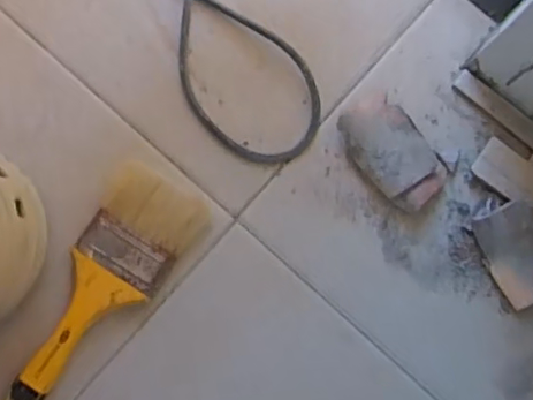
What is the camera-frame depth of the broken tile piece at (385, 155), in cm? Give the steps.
Opposite edges: (352, 106), (426, 203)
Physical span across the line of sight ≈ 10.4 cm
Apparent span = √((426 − 352)² + (203 − 106)²) = 122 px
Focal length ≈ 680 px
Distance from the camera = focal length × physical span ÷ apparent span = 680 × 10.4 ÷ 122 = 58.0 cm
